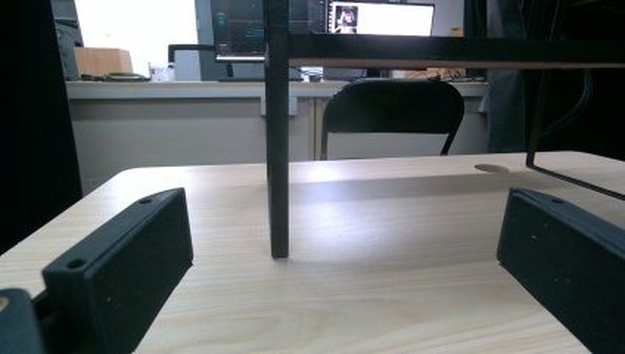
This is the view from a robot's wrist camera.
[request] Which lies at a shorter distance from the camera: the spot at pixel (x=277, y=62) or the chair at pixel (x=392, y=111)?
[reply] The spot at pixel (x=277, y=62).
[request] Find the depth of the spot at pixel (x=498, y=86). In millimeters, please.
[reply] 1400 millimeters.
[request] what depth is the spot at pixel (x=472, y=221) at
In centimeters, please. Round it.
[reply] 36 centimeters.
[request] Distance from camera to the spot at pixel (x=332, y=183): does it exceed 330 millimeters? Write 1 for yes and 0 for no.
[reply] 1
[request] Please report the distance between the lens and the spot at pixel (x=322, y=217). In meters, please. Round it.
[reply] 0.37 meters.
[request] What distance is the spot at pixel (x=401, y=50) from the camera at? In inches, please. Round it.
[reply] 10 inches.
